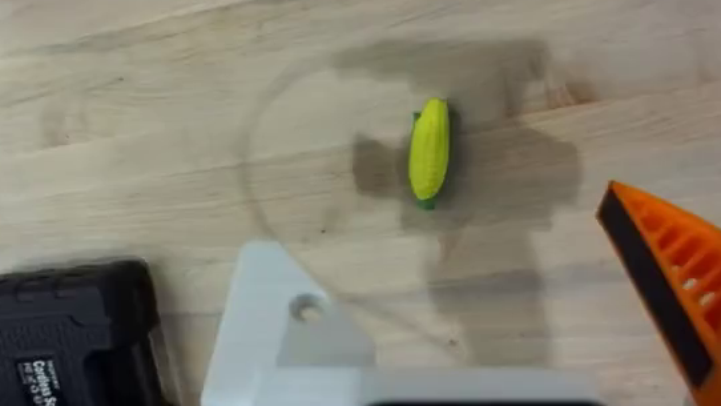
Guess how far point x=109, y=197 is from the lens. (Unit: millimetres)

Roughly 482 mm from the viewpoint.

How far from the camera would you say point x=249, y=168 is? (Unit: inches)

It's 18.1 in away.

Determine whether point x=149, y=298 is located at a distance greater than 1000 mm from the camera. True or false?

false

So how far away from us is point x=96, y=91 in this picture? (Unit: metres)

0.477 m.

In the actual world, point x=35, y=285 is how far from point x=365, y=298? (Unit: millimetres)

303 mm or so.

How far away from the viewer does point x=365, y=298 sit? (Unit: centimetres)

45.3 cm, roughly.

